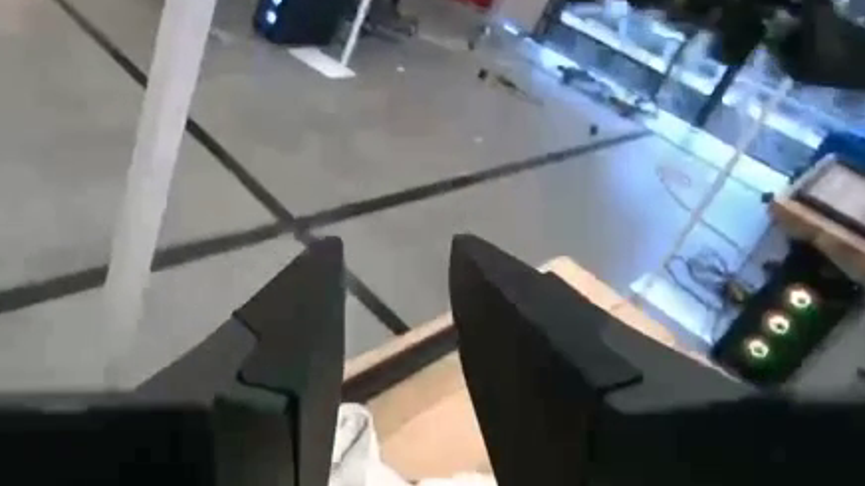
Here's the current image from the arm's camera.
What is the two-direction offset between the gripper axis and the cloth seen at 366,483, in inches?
You'd move 0.1 inches right and 11.9 inches down.

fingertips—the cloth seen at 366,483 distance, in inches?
Around 15.2 inches, I'd say.

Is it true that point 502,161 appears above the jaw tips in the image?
Yes.

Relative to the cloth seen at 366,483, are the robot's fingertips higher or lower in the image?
In the image, the robot's fingertips appear higher than the cloth seen at 366,483.

